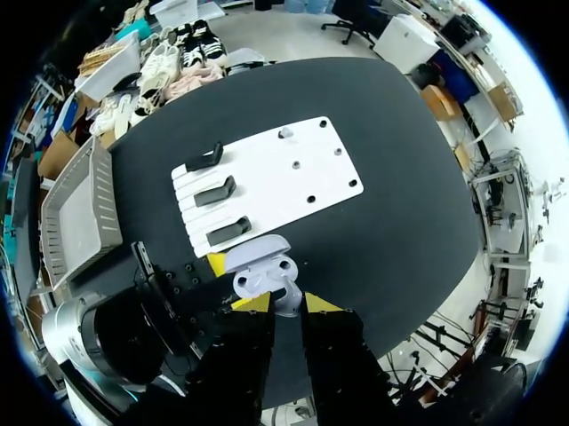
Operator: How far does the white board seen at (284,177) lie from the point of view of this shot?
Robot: 29.0 cm
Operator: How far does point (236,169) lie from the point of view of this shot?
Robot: 28.2 cm
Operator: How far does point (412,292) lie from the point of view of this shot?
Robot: 31.7 cm
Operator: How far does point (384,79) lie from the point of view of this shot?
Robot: 35.0 cm
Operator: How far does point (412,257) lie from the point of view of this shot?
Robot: 32.0 cm
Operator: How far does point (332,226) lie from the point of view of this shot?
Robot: 30.3 cm
